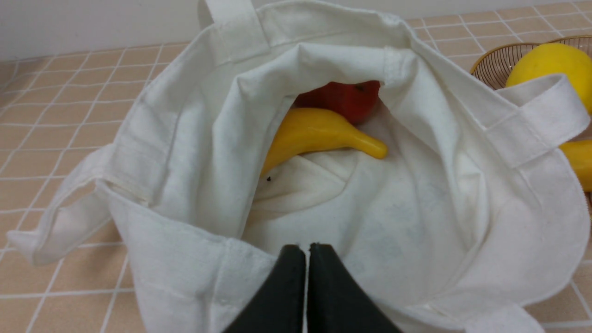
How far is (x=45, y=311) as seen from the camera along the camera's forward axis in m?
0.270

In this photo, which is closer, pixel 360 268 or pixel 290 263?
pixel 290 263

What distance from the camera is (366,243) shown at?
27.8 centimetres

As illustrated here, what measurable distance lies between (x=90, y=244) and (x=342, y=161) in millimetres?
196

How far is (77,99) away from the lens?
466 mm

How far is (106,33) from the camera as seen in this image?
1.768 feet

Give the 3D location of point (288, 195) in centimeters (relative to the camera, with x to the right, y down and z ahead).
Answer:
(-0.7, 1.8, 30.2)

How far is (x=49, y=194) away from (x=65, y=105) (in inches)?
5.69

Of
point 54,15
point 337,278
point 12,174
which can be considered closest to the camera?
point 337,278

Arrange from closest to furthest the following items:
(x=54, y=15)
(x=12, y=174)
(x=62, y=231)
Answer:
(x=62, y=231), (x=12, y=174), (x=54, y=15)

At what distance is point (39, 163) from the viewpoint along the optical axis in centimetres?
38.5

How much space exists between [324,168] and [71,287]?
19.3 cm

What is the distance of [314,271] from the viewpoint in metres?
0.100

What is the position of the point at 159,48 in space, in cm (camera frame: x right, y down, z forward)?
(-18.0, -16.0, 54.5)

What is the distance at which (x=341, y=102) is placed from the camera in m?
0.320

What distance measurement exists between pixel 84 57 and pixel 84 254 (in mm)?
338

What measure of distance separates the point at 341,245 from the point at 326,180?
0.055 m

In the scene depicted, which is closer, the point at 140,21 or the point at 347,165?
the point at 347,165

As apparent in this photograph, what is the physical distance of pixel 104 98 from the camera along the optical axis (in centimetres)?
46.4

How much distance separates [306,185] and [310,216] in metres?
0.030

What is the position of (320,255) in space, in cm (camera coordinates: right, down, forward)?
(0.6, 2.1, 10.5)

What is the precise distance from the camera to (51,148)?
0.400m
